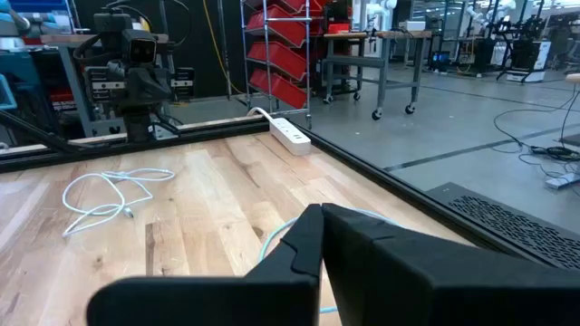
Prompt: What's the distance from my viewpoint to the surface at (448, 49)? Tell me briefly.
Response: About 4.859m from the camera.

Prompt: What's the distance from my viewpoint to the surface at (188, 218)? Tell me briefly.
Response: About 0.411m from the camera.

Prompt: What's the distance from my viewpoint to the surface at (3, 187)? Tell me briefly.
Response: About 0.506m from the camera.

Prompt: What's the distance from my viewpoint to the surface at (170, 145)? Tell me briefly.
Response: About 0.689m from the camera.

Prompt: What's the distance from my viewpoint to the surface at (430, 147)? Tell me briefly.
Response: About 2.380m from the camera.

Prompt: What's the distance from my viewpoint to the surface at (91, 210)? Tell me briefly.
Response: About 0.432m from the camera.

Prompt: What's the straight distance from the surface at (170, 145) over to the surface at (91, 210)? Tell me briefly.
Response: About 0.281m apart.

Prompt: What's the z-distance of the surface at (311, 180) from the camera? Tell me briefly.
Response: Approximately 0.508m.

